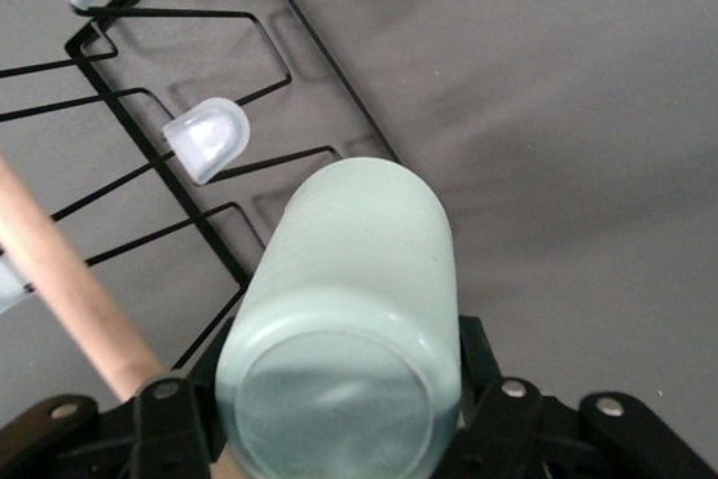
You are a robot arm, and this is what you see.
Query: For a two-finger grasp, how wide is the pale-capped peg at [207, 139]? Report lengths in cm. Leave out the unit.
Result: 2.5
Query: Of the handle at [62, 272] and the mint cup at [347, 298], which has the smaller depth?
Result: mint cup
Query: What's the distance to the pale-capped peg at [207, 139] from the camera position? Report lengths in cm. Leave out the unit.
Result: 14.8
